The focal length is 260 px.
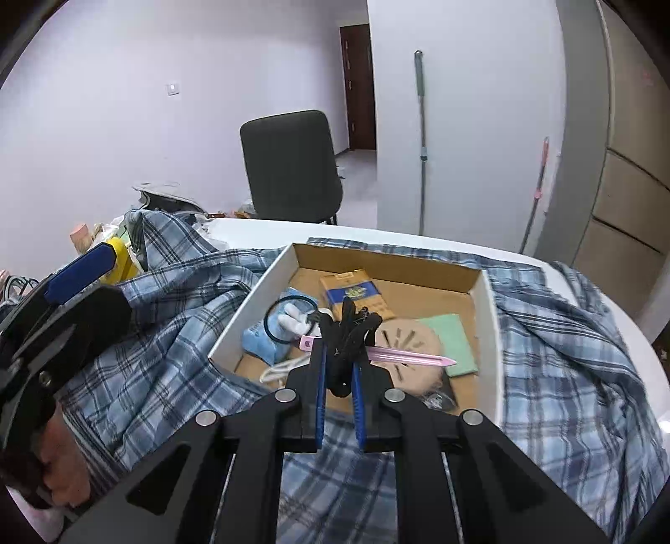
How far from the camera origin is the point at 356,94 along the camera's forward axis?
3.188 m

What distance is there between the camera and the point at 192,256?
1.008 ft

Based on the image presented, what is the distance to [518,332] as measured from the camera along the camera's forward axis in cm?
23.5

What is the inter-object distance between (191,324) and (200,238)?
12.3 cm

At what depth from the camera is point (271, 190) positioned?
3.359 ft

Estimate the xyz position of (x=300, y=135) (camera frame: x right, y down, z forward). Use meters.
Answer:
(-0.127, -0.545, 0.858)

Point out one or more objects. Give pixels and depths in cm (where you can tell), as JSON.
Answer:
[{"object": "open cardboard box", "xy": [488, 334], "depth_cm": 20.8}, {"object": "blue plaid shirt", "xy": [166, 334], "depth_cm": 24.2}, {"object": "black ring", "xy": [289, 318]}, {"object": "pink clip", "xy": [402, 355]}]

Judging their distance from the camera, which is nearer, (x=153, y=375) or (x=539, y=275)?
(x=153, y=375)

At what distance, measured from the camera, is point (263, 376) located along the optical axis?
0.707 ft

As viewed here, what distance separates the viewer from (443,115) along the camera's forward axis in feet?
3.124

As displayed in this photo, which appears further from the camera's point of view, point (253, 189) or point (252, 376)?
point (253, 189)

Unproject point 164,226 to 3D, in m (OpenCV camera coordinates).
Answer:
(-0.217, -0.069, 0.274)

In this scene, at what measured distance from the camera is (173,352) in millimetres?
240

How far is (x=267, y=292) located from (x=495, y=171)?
124.7 cm

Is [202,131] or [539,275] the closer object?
[539,275]

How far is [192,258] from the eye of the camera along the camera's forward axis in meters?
0.306

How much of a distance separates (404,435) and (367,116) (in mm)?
4191

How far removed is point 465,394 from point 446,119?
1.222 meters
